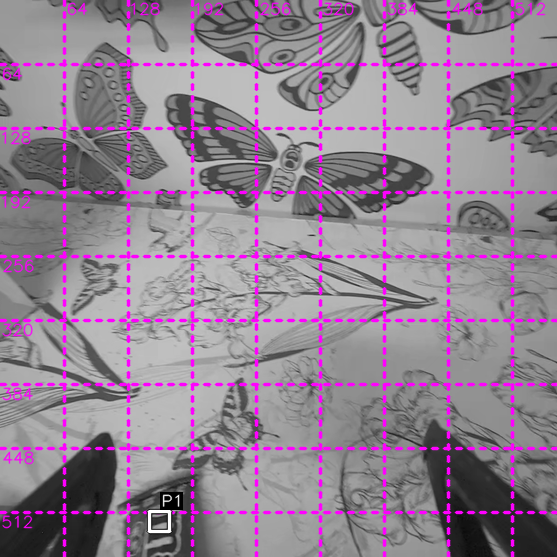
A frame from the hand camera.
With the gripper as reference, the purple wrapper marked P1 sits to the left.
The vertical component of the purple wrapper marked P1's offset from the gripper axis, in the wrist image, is 16.0 centimeters down.
